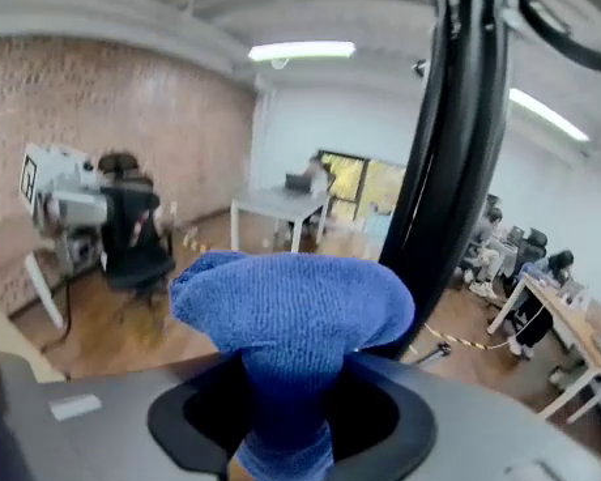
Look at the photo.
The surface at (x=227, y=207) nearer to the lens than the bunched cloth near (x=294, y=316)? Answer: no
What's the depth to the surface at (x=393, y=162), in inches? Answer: 125 in
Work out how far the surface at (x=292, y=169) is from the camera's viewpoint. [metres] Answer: 3.82 m
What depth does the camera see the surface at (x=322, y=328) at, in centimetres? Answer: 6 cm
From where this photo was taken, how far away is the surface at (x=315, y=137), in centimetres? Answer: 342 cm
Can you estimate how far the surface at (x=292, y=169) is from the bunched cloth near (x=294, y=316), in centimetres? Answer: 403 cm
